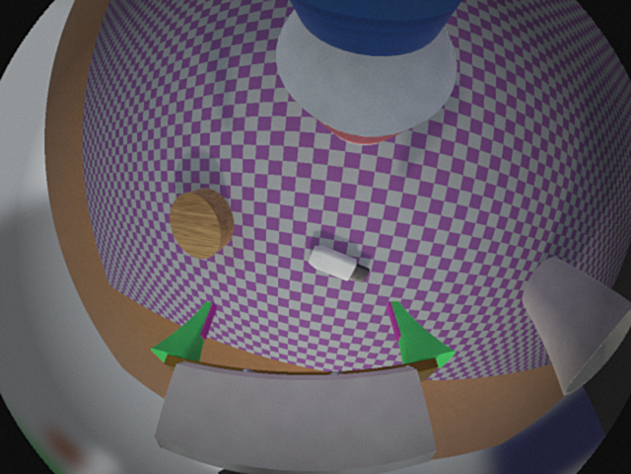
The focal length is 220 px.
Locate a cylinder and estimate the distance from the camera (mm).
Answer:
(201,222), 155 mm

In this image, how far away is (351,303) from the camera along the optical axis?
0.181 meters

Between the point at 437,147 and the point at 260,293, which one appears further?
the point at 260,293

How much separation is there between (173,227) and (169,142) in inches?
3.11

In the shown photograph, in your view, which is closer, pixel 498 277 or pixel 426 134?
pixel 426 134

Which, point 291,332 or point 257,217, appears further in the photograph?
point 291,332

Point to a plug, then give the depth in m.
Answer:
(337, 264), 0.158 m

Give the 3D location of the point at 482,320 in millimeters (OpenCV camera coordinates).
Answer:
(168, 84, 164)

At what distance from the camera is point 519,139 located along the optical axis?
0.339 feet

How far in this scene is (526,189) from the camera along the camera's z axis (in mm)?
114

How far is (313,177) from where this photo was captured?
0.148m

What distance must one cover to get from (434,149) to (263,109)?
12.2cm

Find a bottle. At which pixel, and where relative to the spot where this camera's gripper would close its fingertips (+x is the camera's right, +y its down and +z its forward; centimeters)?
(368, 79), offset (2.0, -7.3, -8.3)

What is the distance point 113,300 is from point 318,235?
2.867 m

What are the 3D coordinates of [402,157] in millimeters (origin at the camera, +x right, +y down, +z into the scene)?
(58, -53, 131)

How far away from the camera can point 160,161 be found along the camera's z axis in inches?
6.51

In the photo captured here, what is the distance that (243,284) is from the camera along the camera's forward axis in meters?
0.196

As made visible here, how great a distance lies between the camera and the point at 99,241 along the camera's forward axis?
241mm

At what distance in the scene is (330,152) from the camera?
0.458ft

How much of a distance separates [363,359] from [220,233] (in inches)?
7.48
